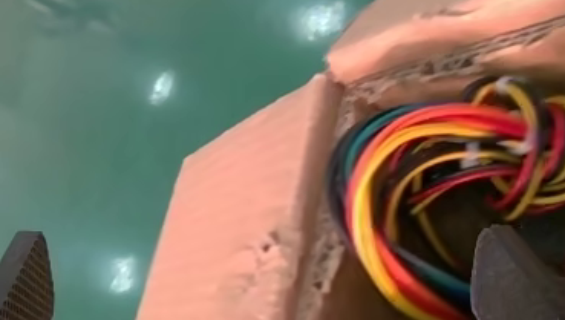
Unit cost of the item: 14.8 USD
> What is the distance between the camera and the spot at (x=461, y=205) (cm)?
Approx. 23.1 cm.
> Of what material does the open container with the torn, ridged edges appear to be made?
It appears to be made of corrugated cardboard.
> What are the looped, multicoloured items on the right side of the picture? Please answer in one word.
Wires
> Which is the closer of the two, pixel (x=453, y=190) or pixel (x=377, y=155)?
Pixel (x=377, y=155).
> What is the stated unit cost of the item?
14.8 USD
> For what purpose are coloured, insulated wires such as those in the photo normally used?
They are normally used to carry electrical power or signals between components.
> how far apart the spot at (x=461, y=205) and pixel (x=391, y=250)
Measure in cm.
Approx. 3.9 cm.
